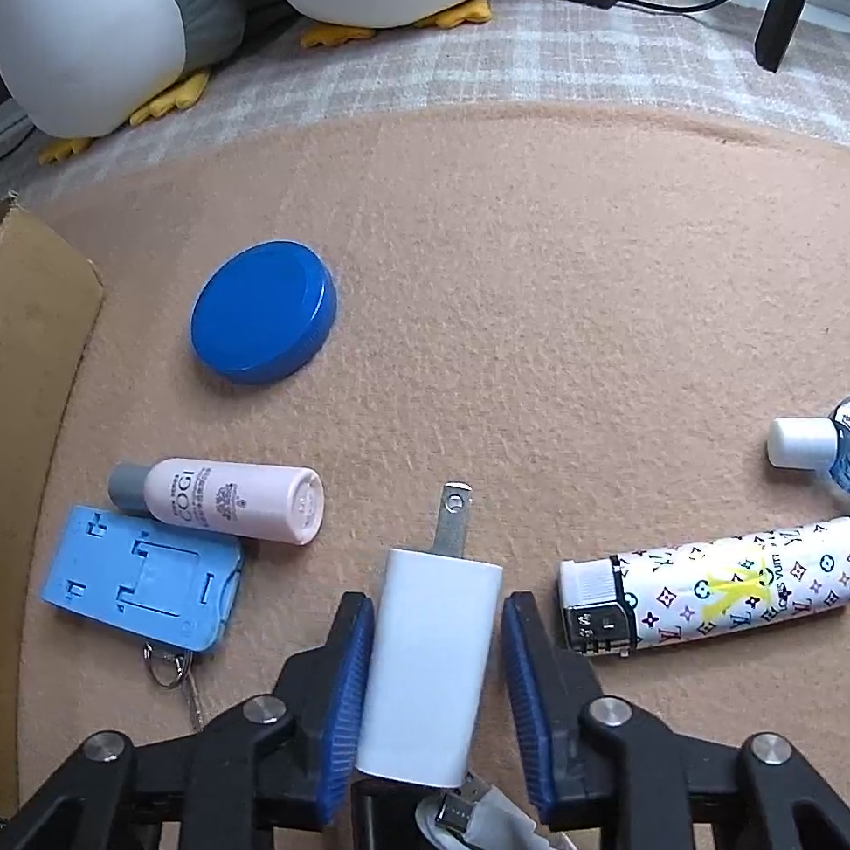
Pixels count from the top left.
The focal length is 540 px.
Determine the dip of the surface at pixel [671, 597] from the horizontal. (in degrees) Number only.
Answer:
1
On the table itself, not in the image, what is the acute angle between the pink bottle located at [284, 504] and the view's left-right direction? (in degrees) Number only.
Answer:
7
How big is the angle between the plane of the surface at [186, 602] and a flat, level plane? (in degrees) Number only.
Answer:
14
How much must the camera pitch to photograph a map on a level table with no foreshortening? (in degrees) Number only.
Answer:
24
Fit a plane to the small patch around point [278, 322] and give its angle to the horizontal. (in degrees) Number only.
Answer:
5
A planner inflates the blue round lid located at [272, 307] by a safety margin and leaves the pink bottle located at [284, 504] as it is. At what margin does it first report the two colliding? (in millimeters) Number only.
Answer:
28
